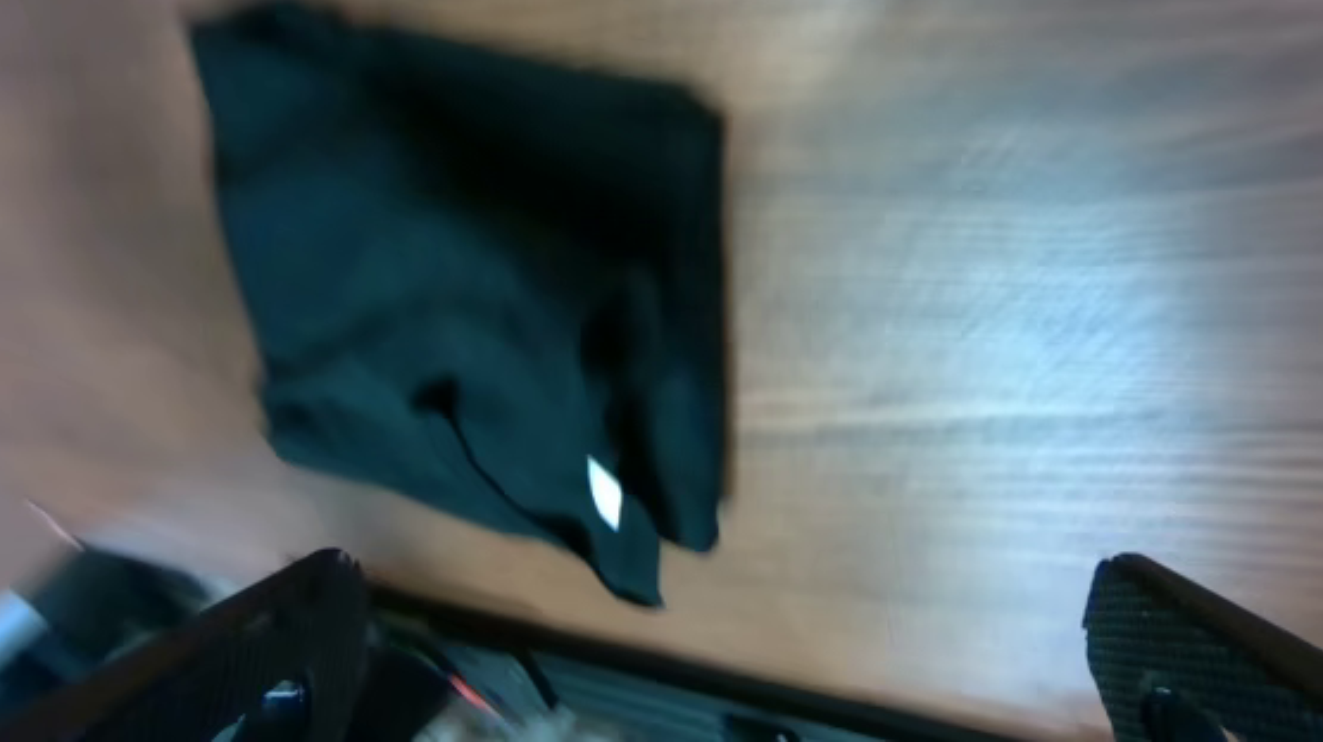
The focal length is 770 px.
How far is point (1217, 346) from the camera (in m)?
0.219
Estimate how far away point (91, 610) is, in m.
0.813
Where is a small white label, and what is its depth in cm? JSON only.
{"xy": [603, 483], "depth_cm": 29.3}
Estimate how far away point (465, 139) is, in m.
0.264
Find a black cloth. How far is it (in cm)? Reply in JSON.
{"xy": [472, 191], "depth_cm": 25.3}
